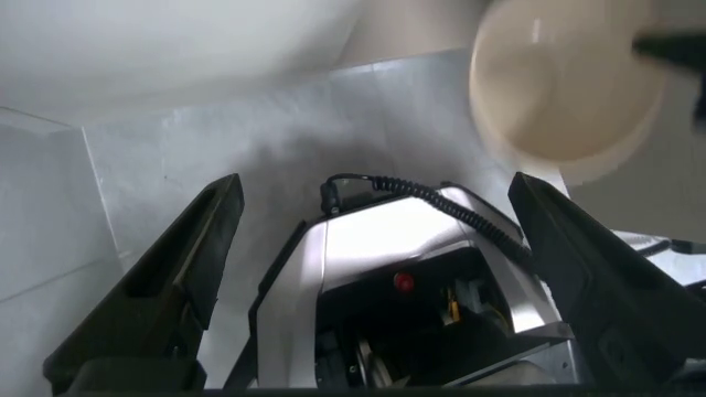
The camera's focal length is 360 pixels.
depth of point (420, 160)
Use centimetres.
75.9 cm
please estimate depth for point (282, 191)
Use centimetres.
70.9 cm
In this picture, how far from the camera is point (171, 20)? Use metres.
0.265 m
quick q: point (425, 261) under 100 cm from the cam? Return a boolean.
True
